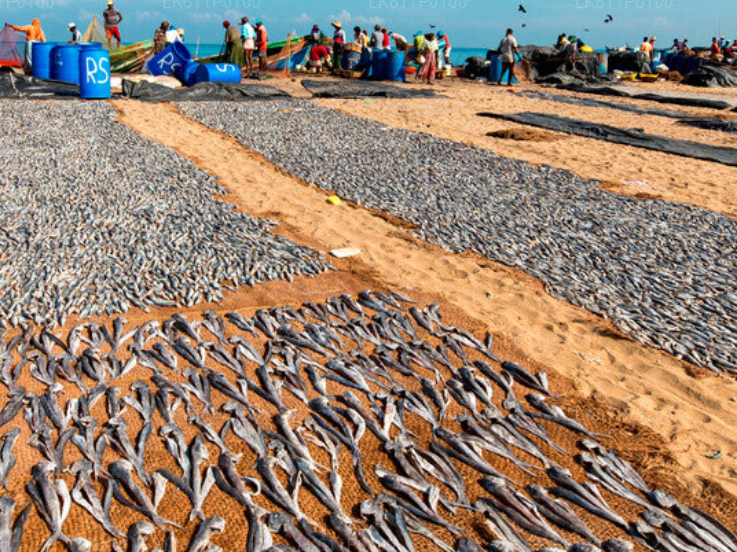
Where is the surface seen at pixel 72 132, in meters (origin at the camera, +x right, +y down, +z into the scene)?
(-7.01, -3.41, 16.50)

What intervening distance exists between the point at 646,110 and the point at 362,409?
22.6 m

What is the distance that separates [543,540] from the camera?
4.02 metres

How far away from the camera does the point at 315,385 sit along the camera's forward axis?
5470 millimetres

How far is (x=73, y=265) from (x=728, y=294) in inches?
265

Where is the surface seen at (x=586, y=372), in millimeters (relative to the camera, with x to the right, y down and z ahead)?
(1733, 752, 5976)

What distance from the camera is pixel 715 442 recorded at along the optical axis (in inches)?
198

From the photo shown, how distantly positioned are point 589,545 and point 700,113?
23717 millimetres

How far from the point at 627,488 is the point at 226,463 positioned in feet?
7.84

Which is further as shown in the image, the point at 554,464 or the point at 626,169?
the point at 626,169

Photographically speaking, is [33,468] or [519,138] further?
[519,138]

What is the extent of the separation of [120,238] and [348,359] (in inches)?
160

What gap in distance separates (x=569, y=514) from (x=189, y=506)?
212cm

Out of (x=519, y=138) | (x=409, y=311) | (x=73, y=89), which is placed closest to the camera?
(x=409, y=311)

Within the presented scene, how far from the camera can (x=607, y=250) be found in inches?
346

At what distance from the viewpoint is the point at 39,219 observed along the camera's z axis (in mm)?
9274

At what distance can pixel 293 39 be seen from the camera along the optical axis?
36.3 m

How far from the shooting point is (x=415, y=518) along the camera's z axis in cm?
411

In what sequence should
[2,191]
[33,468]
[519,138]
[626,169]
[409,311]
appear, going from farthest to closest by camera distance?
[519,138] → [626,169] → [2,191] → [409,311] → [33,468]

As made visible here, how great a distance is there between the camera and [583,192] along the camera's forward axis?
11747mm

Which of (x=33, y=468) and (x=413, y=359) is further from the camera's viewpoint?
(x=413, y=359)

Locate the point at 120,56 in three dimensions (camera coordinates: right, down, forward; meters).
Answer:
(-10.70, -9.45, 29.83)

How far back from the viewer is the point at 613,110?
24.8m
